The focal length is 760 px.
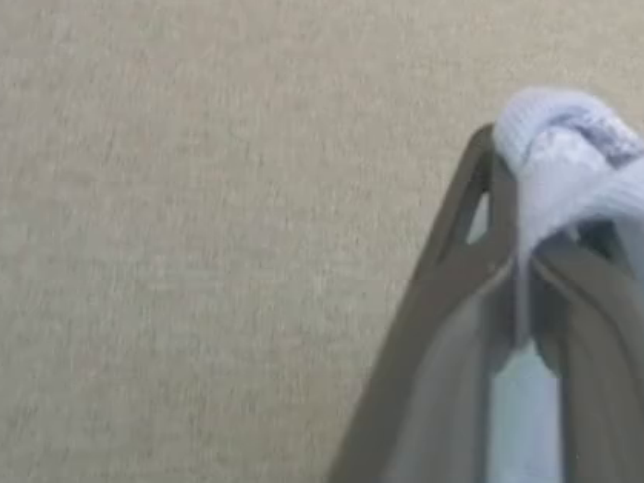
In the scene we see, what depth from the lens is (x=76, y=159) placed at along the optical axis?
0.896 feet

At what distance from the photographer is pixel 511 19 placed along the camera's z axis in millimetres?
348

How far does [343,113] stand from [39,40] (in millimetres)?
113

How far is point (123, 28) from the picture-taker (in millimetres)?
304

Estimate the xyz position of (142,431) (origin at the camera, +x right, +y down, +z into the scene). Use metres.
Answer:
(-0.048, 0.051, 0.237)

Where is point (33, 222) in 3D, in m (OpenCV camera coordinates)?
(-0.087, -0.008, 0.260)

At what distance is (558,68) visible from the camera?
1.104 feet

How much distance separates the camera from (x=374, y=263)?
27.1 centimetres

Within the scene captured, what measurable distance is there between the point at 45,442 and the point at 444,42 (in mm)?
212

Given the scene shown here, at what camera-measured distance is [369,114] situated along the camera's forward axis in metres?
0.303

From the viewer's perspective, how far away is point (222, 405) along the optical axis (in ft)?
0.799

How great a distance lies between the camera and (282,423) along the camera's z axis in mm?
243

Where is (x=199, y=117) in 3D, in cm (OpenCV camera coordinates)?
(-4.5, -4.6, 29.0)

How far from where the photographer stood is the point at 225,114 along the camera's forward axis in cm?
29.2
